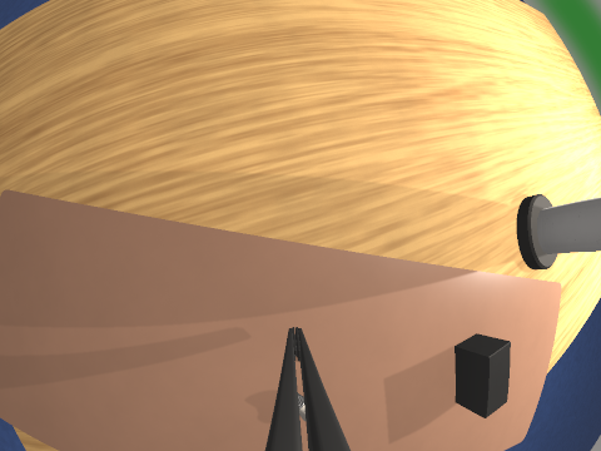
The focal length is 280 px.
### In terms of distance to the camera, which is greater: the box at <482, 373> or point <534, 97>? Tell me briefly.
That would be point <534, 97>.

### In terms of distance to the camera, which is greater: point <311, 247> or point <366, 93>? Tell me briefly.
That would be point <366, 93>.

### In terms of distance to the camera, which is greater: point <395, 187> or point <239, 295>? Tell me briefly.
That would be point <395, 187>.

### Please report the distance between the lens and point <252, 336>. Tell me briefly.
The camera is 19 centimeters from point <252, 336>.

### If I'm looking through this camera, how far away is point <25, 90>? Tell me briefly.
17 centimeters, roughly.

